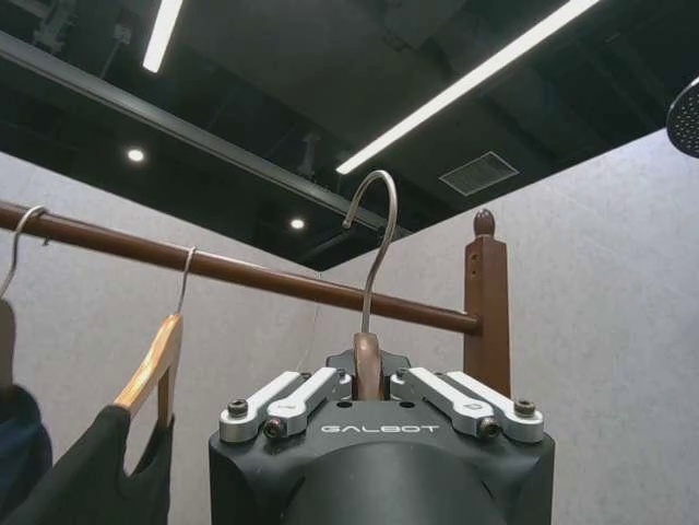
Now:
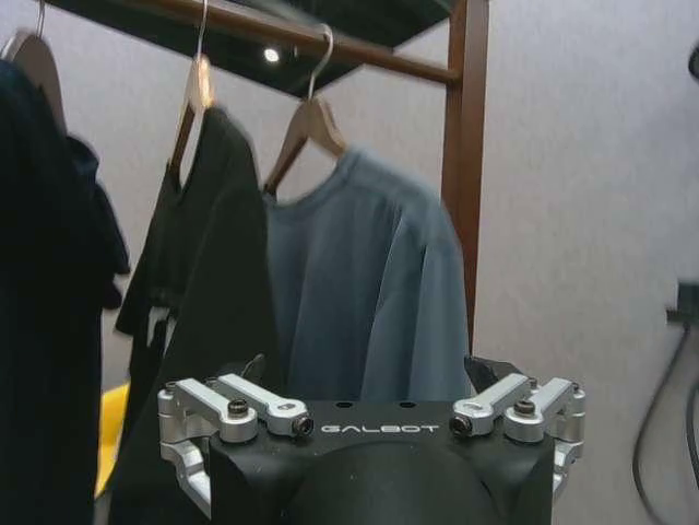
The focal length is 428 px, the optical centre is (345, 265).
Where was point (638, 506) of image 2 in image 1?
out of view
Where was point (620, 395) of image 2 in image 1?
out of view
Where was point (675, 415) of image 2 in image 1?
out of view
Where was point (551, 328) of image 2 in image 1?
out of view
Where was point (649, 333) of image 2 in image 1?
out of view
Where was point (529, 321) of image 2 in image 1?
out of view
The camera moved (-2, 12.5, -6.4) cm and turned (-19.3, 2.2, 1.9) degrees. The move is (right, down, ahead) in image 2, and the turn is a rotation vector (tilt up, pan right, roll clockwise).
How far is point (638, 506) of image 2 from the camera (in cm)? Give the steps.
Match in image 1: out of view, so can't triangulate
Depth ≈ 84.6 cm
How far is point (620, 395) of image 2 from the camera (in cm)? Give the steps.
Match in image 1: out of view, so can't triangulate
Depth ≈ 88.1 cm
